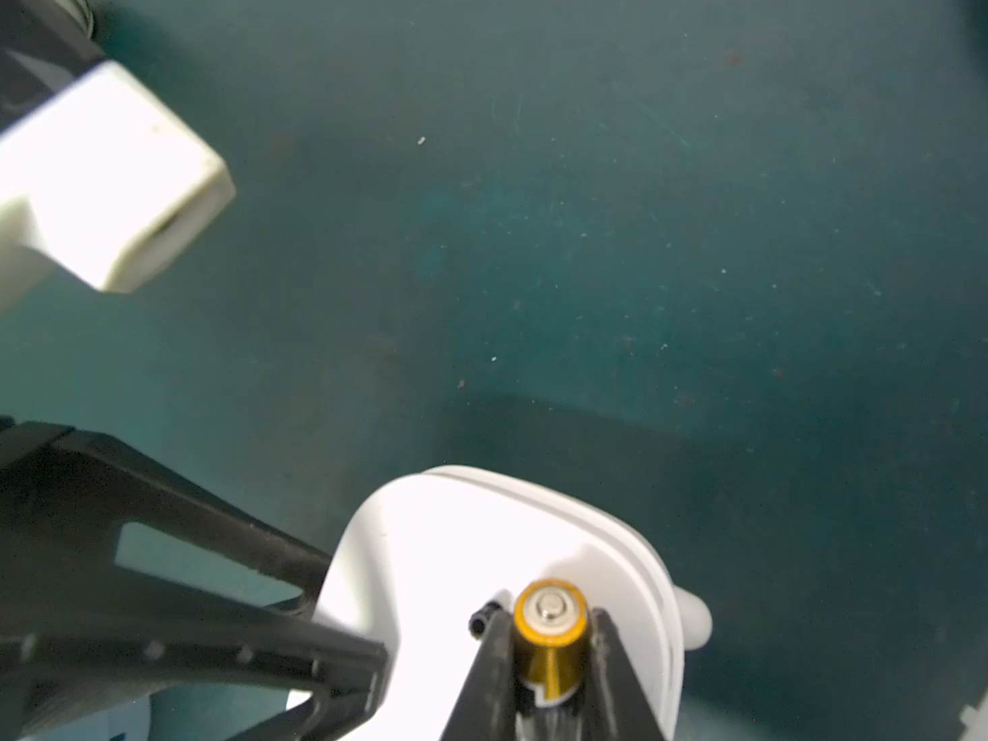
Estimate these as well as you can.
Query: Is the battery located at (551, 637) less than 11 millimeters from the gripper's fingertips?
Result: Nope
